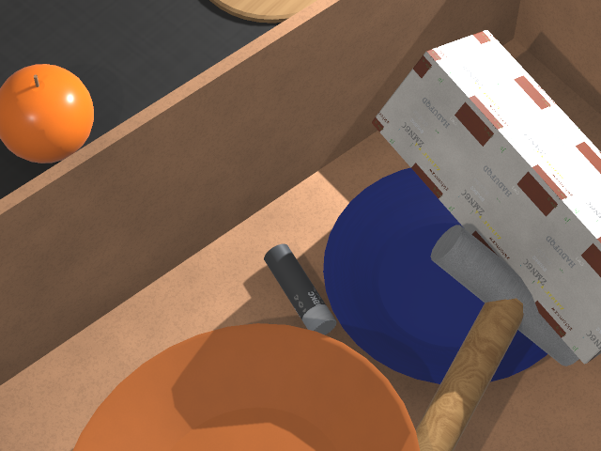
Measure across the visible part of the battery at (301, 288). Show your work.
Physical size ≈ 1.7 cm
Endpoints: (288, 297), (311, 283)
Size in the image = √((311 - 288)² + (297 - 283)²) = 27 px
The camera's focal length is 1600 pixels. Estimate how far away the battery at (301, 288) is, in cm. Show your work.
Distance from the camera = focal length · physical size / size in the image = 1600 · 1.7 / 27 = 100.7 cm
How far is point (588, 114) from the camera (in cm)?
111.9
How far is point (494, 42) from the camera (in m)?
1.004
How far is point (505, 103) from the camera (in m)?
0.965
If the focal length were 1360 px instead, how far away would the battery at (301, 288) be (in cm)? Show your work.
Distance from the camera = focal length · physical size / size in the image = 1360 · 1.7 / 27 = 85.6 cm
